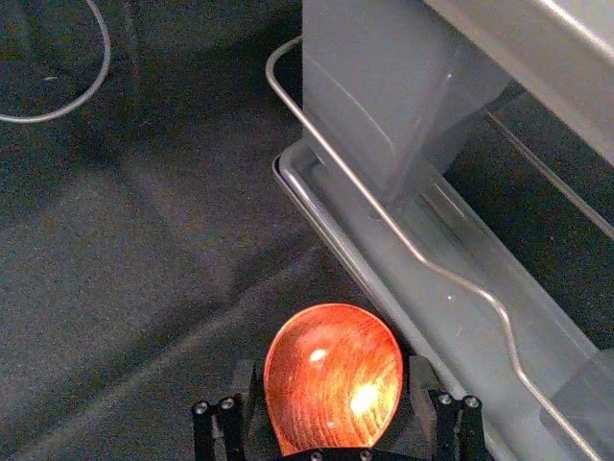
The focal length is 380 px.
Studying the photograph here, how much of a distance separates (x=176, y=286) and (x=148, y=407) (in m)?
0.060

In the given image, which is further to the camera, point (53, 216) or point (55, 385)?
point (53, 216)

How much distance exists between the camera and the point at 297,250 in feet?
0.706

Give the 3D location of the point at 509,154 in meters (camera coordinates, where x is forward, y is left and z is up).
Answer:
(0.239, -0.130, 0.049)

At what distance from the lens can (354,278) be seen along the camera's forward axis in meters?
0.204

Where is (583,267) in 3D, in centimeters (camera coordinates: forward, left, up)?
(21.4, -15.9, -2.1)

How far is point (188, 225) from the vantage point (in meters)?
0.218

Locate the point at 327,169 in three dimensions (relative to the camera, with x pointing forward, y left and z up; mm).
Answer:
(216, -12, 35)

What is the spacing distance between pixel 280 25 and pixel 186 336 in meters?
0.230

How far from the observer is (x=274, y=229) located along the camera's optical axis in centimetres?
22.0

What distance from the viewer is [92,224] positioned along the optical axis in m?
0.216

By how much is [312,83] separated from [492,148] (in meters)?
0.148

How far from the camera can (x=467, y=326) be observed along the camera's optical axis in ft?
0.626

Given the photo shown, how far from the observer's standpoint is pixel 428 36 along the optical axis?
0.291 feet

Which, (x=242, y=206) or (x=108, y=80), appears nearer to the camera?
(x=242, y=206)

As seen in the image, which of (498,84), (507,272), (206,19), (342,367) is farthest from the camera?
(206,19)

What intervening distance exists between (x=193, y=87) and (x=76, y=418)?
204 mm

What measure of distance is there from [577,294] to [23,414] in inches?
11.57

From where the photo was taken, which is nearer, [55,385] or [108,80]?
[55,385]

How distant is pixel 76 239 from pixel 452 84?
0.208m

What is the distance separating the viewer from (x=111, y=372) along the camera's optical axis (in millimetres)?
188

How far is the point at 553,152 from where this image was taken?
0.243 m

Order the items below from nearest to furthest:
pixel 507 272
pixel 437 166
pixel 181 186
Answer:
pixel 437 166 < pixel 507 272 < pixel 181 186
